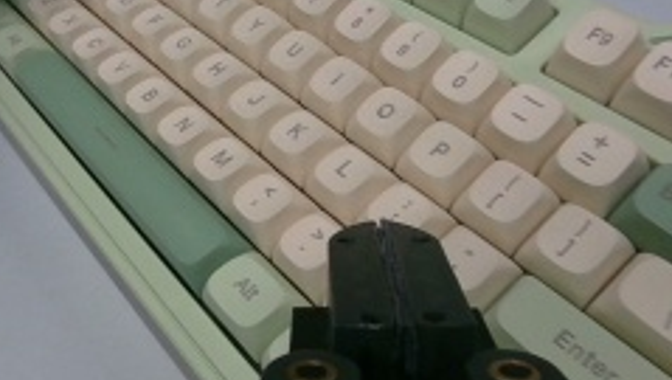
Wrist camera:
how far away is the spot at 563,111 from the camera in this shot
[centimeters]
roughly 14.2 centimeters

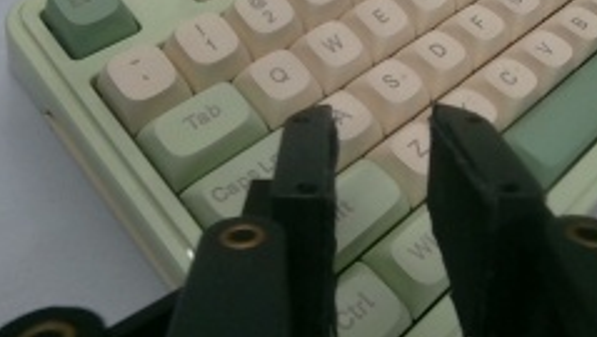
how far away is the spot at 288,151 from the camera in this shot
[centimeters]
roughly 8.6 centimeters

